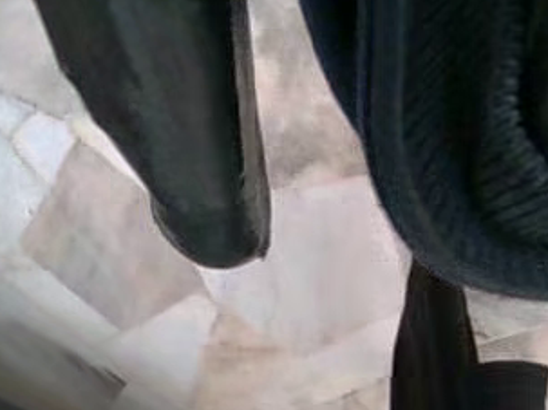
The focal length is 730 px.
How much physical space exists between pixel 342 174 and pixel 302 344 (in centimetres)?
29.7

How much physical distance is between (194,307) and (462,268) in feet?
3.23

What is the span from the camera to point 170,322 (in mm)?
1018

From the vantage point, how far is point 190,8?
61 mm

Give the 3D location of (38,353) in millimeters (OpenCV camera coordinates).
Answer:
(-342, 217, 1069)

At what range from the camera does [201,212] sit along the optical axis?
83 millimetres

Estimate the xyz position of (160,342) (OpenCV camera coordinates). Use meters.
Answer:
(-0.158, 0.191, 1.011)

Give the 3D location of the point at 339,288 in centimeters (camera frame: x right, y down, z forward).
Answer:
(9.5, 12.3, 107.2)

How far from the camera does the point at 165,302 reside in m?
1.03

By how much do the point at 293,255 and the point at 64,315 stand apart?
338 mm

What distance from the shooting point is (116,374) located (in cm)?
106.2

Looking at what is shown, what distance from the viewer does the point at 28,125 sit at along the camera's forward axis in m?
1.19

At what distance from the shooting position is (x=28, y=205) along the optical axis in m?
1.10

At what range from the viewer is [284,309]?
1043 millimetres

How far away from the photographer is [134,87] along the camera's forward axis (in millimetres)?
65
